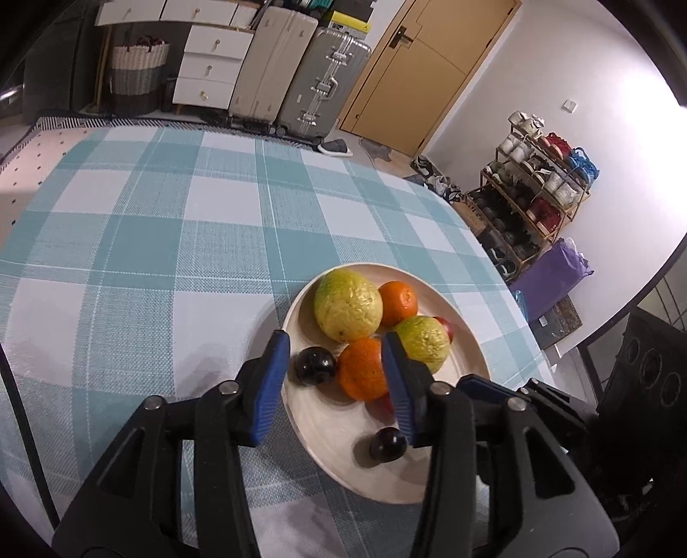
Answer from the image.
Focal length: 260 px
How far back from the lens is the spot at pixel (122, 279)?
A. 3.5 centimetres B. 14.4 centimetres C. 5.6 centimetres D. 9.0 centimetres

B.

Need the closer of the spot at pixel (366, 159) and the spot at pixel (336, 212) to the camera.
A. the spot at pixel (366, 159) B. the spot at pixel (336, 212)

B.

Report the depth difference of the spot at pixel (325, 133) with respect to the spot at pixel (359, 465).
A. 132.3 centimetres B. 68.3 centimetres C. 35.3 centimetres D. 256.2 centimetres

A.

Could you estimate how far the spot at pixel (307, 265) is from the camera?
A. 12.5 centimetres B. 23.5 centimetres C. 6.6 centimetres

B.

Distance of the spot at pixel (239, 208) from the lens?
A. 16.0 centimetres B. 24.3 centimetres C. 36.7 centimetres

B.

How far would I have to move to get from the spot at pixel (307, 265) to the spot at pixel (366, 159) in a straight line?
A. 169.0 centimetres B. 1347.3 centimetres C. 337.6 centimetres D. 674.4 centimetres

A.

